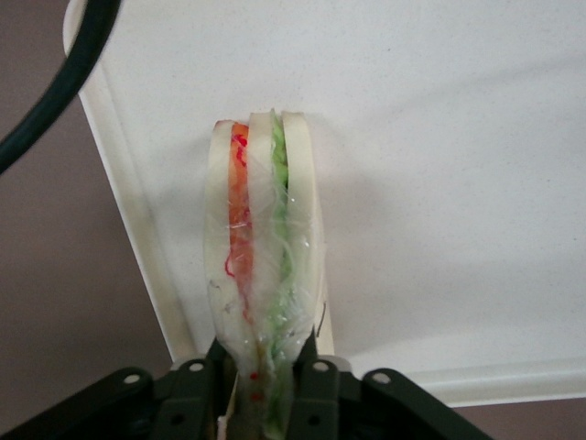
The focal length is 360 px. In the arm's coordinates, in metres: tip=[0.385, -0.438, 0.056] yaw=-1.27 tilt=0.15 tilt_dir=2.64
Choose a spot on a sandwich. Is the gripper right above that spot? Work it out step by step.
Sandwich: at (264, 248)
Where the gripper would land: (269, 338)
Gap right in the image ≈ 0.003 m
Gap up in the image ≈ 0.050 m
Image right, in the arm's axes = (cos(yaw), sin(yaw)) = (cos(-1.27), sin(-1.27)) = (0.296, -0.955)
Image up, in the arm's axes = (-sin(yaw), cos(yaw)) = (0.955, 0.296)
Move = gap right × image right + gap up × image up = 0.003 × (0.296, -0.955) + 0.050 × (0.955, 0.296) = (0.049, 0.012) m
Target = tip + move = (0.385, -0.438) + (0.049, 0.012) = (0.434, -0.426) m
Distance to move = √(0.049² + 0.012²) = 0.050 m
Lined up (within 0.02 m)? 0.050 ≥ 0.02, so no
